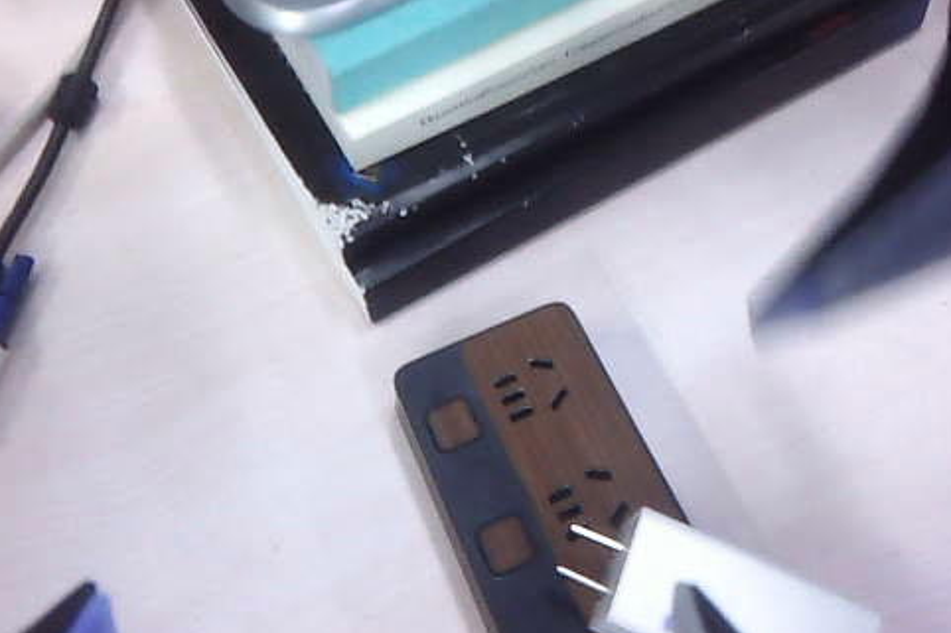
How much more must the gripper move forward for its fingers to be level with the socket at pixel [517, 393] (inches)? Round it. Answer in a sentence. The approach depth from the fingertips to the socket at pixel [517, 393] is about 7 in.
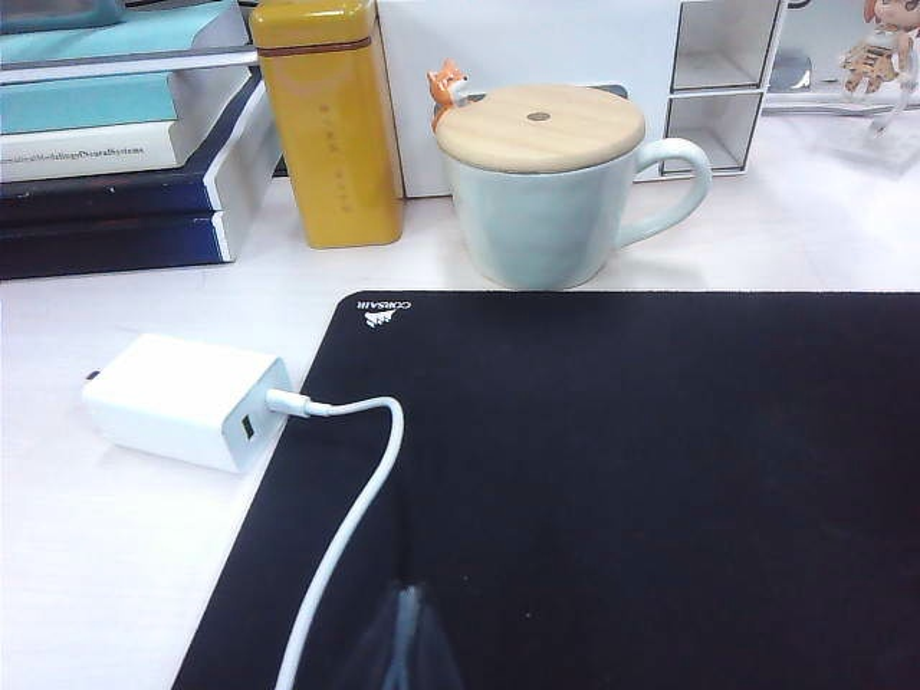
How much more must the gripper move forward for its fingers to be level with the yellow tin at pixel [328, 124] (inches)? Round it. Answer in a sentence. The approach depth from the fingertips to the yellow tin at pixel [328, 124] is about 12 in.
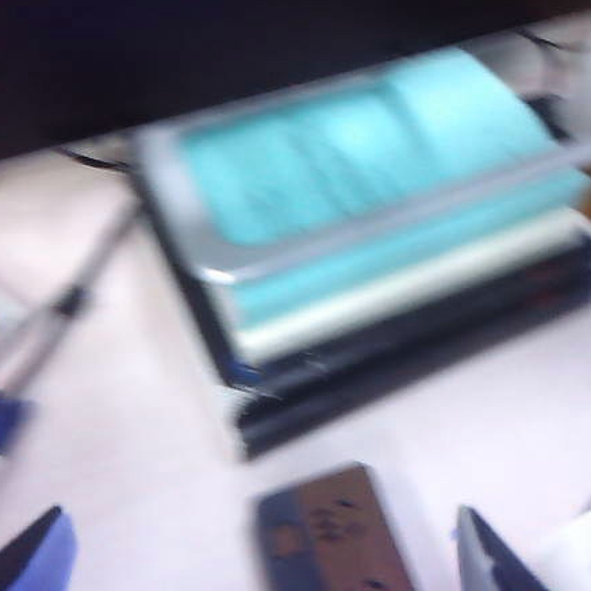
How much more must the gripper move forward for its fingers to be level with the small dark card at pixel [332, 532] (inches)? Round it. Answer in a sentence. The approach depth from the fingertips to the small dark card at pixel [332, 532] is about 6 in.
